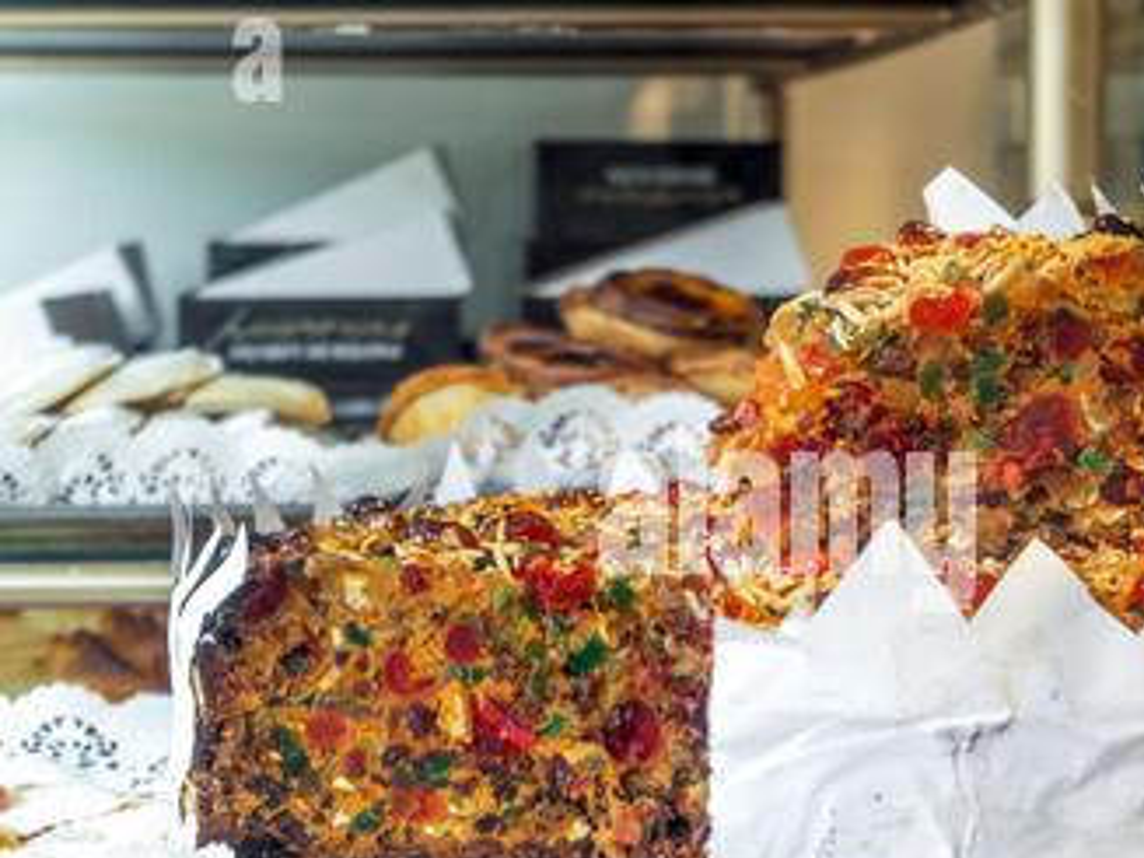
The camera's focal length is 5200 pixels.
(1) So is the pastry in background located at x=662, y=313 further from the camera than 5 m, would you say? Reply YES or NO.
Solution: NO
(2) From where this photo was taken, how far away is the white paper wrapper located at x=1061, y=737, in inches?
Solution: Approximately 59.1 in
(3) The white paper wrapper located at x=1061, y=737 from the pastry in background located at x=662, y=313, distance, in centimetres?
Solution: Approximately 79.5 cm
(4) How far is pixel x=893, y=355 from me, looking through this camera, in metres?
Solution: Approximately 1.546 m
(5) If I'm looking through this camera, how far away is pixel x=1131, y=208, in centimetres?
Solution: Approximately 159.8 cm
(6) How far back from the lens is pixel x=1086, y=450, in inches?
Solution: Approximately 60.9 in
